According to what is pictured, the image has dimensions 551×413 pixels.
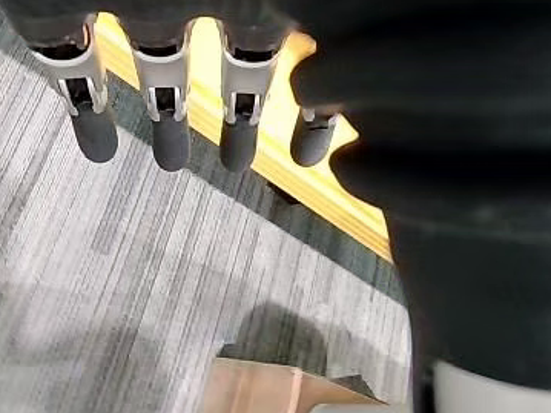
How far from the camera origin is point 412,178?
2.50 inches

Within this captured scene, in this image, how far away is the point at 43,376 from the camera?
0.525 m

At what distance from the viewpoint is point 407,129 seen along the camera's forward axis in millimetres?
63

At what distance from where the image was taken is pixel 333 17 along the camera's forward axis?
0.064m

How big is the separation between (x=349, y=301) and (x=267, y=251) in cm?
22.6

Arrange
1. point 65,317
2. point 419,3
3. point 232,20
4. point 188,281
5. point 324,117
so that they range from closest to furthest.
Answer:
point 419,3
point 232,20
point 324,117
point 65,317
point 188,281

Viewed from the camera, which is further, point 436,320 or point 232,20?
point 232,20

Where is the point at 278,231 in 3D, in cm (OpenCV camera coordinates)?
(0.5, 4.6, 83.0)

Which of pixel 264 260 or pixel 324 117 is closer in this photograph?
pixel 324 117

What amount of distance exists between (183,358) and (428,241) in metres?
0.647

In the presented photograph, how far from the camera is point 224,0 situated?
86 millimetres

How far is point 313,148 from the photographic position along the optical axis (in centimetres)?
16.0

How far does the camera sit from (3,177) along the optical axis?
540 mm

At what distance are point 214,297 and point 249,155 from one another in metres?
0.568

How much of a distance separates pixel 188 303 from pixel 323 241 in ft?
1.072

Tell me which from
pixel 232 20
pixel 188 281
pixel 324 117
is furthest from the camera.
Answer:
pixel 188 281

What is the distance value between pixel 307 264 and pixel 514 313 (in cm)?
80.9

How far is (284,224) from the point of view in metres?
0.843

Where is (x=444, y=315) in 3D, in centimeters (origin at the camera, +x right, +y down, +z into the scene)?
(2.4, 1.6, 6.9)

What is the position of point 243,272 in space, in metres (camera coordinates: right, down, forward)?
(-0.054, 0.111, 0.758)

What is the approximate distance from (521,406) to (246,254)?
2.335 feet

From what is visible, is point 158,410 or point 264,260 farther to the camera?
point 264,260

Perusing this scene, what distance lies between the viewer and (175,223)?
27.17 inches
